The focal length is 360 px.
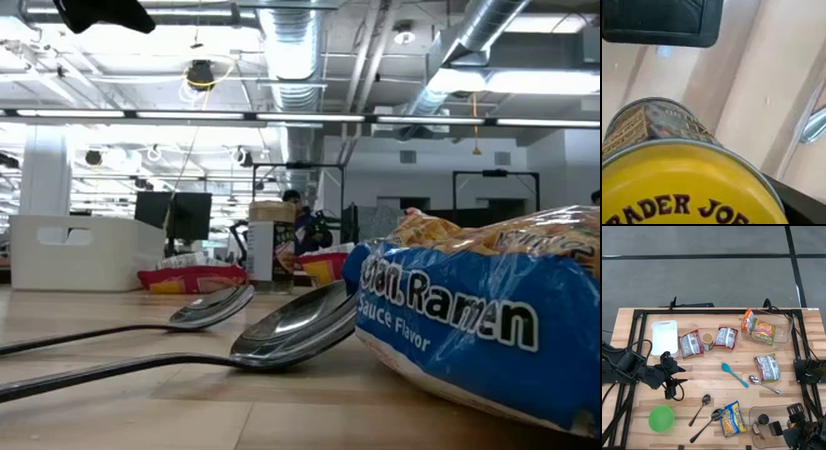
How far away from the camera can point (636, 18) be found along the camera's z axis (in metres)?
0.16

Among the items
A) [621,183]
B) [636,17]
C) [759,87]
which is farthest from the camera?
[759,87]

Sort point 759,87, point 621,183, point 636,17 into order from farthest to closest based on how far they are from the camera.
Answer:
point 759,87, point 636,17, point 621,183

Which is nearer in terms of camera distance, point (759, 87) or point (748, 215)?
point (748, 215)

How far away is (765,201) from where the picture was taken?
71mm

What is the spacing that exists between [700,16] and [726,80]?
11.5 centimetres

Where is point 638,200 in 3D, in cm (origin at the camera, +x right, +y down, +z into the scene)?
(-1.4, 1.6, 6.5)

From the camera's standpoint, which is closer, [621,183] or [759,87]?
[621,183]

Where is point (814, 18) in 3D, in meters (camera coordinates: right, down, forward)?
(0.072, -0.069, 0.293)

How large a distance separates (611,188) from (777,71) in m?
0.25

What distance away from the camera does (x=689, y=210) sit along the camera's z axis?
0.220 ft

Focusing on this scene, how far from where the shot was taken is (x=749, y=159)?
1.049 ft

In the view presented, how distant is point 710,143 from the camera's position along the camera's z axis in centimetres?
7.8

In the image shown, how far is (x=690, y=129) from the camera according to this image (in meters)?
0.09

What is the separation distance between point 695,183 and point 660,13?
118mm

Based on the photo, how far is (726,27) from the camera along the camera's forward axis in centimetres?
27.2

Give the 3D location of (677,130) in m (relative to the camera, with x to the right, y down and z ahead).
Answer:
(-0.009, 0.004, 0.086)

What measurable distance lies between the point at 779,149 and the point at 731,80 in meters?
0.08

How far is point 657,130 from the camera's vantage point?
0.09 metres

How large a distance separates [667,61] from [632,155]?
7.92 inches

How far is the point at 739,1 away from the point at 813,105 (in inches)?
4.25

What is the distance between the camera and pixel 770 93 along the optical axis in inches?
11.94

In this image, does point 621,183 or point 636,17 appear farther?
point 636,17
